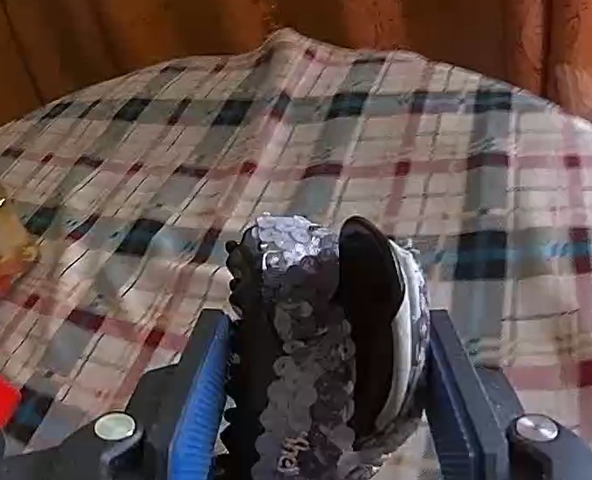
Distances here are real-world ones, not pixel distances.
* **d(the spot at pixel (x=47, y=162), the spot at pixel (x=346, y=289)):** 294 millimeters
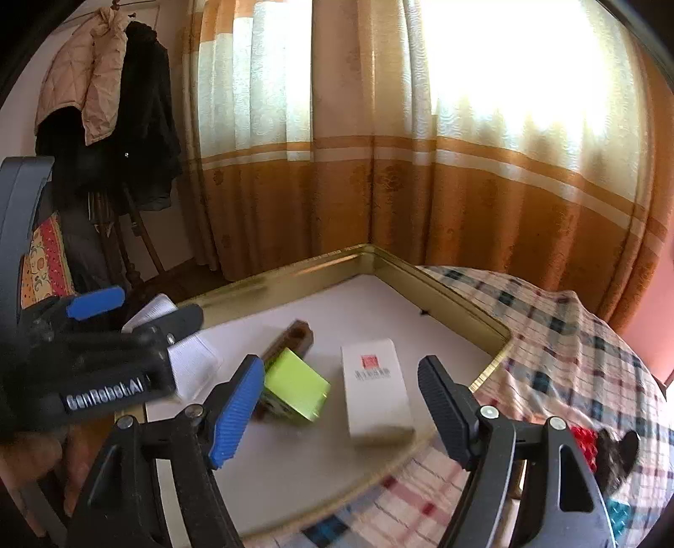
* **d(the spot at pixel (x=543, y=178), the spot at pixel (x=261, y=162)):** 900 millimeters
